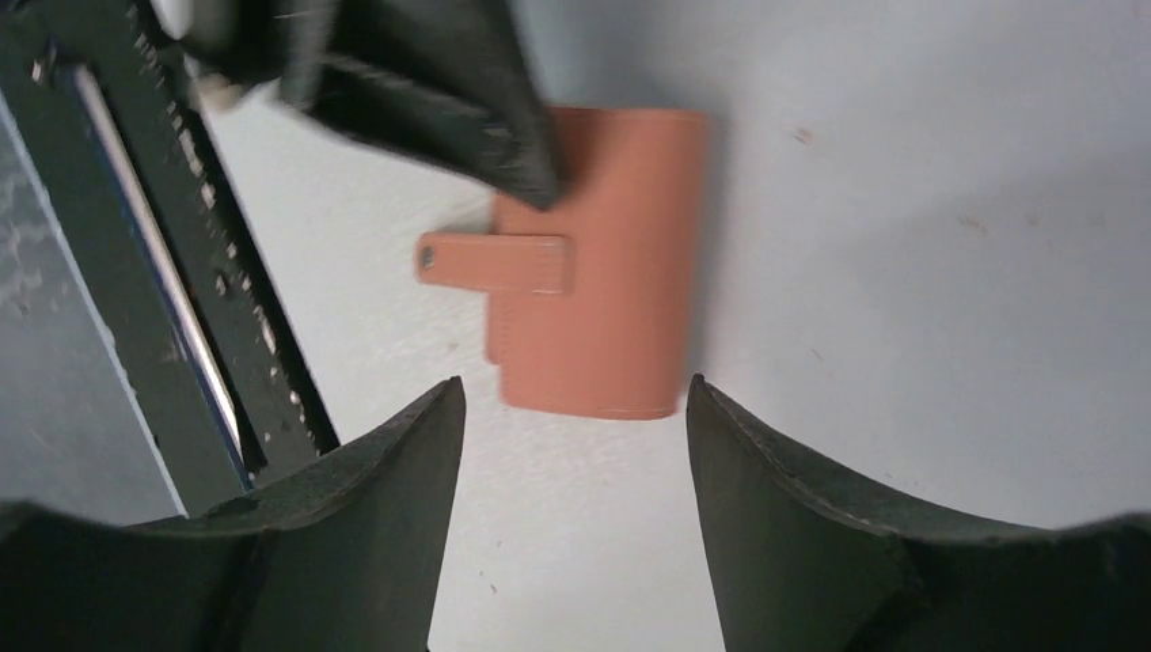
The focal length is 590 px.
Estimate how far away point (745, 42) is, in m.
0.191
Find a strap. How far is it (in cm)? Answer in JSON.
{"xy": [468, 261], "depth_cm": 22.0}
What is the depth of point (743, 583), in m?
0.100
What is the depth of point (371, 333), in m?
0.273
